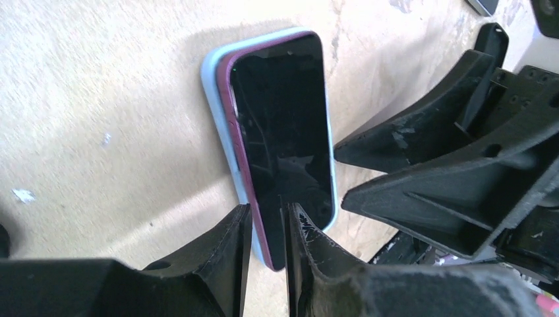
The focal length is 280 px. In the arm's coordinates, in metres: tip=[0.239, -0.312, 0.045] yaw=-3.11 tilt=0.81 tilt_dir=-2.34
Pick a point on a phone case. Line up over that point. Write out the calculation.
Phone case: pixel (226, 64)
Going straight down, the gripper lands at: (247, 194)
Gap right in the picture ≈ -0.013 m
Gap up in the picture ≈ 0.072 m
Picture right, in the arm's axes = (cos(yaw), sin(yaw)) = (cos(-3.11), sin(-3.11)) = (-1.000, -0.032)
Picture up, in the arm's axes = (-sin(yaw), cos(yaw)) = (0.032, -1.000)
Move = gap right × picture right + gap up × picture up = -0.013 × (-1.000, -0.032) + 0.072 × (0.032, -1.000) = (0.015, -0.072) m
New position = tip + move = (0.239, -0.312) + (0.015, -0.072) = (0.254, -0.384) m
Distance to move = √(0.015² + (-0.072)²) = 0.074 m
Lined up before moving (within 0.02 m)? 0.074 ≥ 0.02, so no
